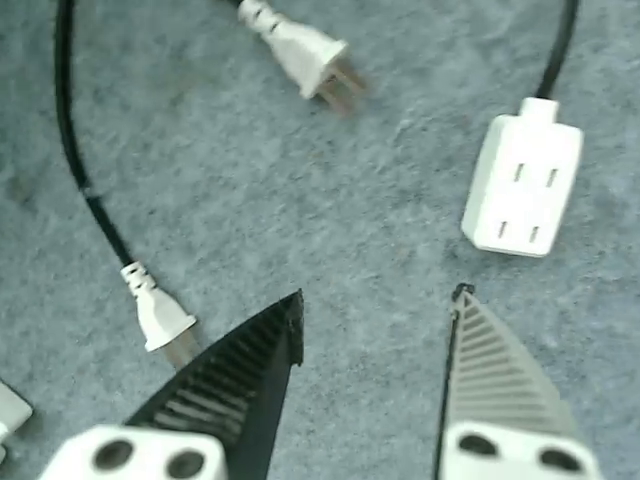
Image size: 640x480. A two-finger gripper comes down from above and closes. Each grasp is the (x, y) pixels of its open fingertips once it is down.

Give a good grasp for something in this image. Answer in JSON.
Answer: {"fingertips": [[448, 165], [585, 184]]}

